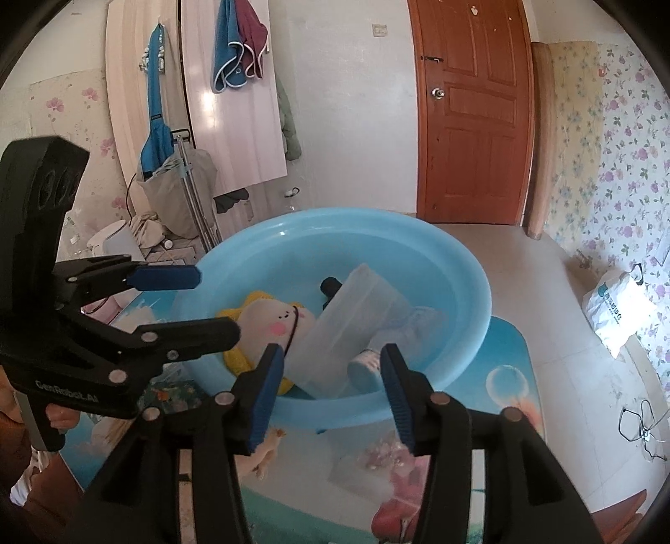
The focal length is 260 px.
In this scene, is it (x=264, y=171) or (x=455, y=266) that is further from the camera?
(x=264, y=171)

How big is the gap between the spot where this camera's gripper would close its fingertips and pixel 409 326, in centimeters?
6.6

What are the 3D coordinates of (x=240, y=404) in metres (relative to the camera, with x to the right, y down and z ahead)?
(-0.031, 0.041, 0.075)

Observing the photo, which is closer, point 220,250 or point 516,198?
point 220,250

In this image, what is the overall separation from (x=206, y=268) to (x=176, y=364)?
0.324ft

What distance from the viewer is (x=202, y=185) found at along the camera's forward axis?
2.489 ft

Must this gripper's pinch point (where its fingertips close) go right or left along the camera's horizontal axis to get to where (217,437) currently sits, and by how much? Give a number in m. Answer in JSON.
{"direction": "left", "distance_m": 0.033}

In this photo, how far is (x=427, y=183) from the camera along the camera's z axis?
1475 millimetres

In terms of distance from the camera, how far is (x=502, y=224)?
1.59 metres

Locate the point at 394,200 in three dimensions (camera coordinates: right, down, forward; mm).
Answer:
(406, -528, 1571)

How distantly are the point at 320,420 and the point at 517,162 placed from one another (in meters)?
1.96

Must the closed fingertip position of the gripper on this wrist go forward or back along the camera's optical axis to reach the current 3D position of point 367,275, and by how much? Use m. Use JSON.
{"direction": "forward", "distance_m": 0.084}

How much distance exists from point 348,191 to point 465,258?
1461mm

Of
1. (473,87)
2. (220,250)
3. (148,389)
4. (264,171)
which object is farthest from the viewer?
(473,87)

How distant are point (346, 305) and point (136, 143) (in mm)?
1077

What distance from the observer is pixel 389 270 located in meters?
0.28

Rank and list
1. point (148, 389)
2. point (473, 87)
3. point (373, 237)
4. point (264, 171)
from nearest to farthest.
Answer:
point (148, 389)
point (373, 237)
point (264, 171)
point (473, 87)

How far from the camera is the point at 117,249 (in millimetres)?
414

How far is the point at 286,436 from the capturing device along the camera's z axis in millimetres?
178

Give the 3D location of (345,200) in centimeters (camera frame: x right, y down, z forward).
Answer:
(8.8, -52.3, 159.0)

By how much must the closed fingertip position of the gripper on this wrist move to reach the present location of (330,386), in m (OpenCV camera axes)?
(-0.002, 0.032, 0.030)

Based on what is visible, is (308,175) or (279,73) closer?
(279,73)

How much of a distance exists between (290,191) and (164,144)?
895 mm

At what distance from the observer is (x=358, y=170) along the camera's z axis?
146.2 cm

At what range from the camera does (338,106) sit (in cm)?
121.3

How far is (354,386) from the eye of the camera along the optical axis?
6.22 inches

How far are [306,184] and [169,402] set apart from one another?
1.53 meters
